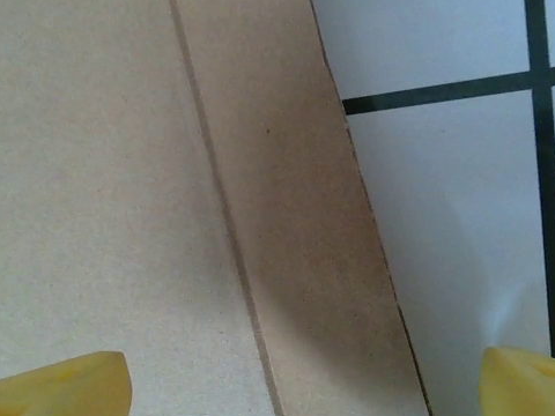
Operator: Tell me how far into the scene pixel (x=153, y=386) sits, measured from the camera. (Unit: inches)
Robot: Somewhere near 5.4 in.
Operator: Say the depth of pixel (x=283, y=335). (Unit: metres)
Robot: I'd estimate 0.120 m.
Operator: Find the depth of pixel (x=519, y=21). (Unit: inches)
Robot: 3.8 in.
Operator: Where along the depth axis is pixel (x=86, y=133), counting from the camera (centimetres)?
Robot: Looks like 14.6 cm.
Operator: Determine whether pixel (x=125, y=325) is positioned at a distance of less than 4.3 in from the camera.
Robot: no
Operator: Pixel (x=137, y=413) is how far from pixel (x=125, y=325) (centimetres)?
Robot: My estimate is 2.7 cm.
